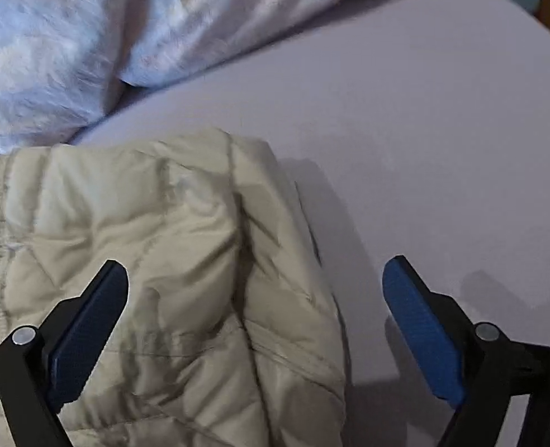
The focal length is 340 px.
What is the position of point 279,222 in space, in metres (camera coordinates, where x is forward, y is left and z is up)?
(0.146, -0.002, 0.000)

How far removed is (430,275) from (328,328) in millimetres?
56

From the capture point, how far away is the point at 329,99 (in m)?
0.217

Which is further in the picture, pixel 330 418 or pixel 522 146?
pixel 522 146

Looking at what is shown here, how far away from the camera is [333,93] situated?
8.64 inches

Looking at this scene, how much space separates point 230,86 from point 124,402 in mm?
239

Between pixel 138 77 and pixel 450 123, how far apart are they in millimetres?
274

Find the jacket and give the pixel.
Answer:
[145,252]

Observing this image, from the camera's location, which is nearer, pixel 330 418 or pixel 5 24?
pixel 330 418

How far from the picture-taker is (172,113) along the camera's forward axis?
0.277m

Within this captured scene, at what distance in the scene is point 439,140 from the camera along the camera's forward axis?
0.177 metres

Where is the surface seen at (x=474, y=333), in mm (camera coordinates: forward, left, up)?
(72, -49, -28)

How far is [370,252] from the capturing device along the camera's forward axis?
6.35 inches

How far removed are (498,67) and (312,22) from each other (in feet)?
0.548

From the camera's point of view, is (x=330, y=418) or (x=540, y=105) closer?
(x=330, y=418)

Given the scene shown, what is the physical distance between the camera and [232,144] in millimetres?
164

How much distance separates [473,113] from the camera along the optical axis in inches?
7.05

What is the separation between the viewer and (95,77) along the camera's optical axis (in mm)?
276
